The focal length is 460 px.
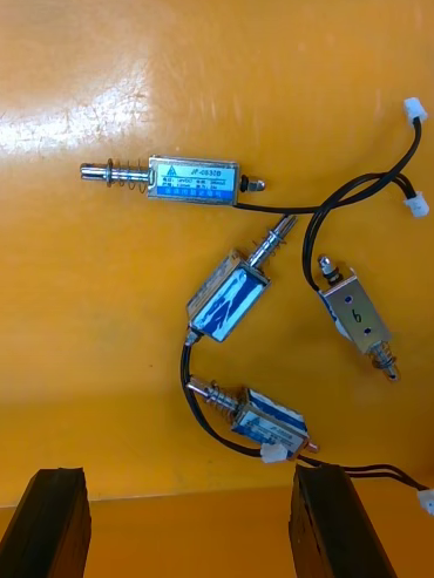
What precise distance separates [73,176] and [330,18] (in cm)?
10.3

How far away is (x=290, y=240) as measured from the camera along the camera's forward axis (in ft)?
0.57

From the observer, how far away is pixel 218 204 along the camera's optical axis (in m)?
0.16

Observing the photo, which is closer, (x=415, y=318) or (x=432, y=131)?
(x=432, y=131)

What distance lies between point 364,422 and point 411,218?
88mm

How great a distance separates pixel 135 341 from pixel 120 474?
65mm

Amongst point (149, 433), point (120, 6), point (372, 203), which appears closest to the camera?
point (120, 6)

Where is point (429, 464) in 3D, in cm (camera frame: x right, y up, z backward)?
(9.3, -7.7, -21.0)

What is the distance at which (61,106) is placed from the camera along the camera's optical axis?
153 millimetres

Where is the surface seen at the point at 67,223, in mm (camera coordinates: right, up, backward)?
(-55, 24, -167)

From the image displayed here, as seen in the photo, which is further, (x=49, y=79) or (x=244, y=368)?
(x=244, y=368)

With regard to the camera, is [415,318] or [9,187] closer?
[9,187]

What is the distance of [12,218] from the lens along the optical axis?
165 millimetres

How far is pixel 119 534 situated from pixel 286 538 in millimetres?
68

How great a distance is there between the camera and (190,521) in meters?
0.20

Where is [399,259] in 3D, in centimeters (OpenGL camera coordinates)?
(6.9, 1.1, -17.8)

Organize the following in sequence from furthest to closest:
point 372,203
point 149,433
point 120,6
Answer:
1. point 149,433
2. point 372,203
3. point 120,6

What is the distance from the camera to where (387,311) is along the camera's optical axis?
18.5cm

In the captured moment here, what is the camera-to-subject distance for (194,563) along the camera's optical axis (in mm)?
181

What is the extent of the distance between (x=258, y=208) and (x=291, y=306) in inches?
1.68

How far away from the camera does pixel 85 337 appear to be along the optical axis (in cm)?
18.2

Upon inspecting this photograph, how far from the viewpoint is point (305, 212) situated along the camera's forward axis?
16.6 cm

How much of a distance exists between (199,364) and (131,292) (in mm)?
40
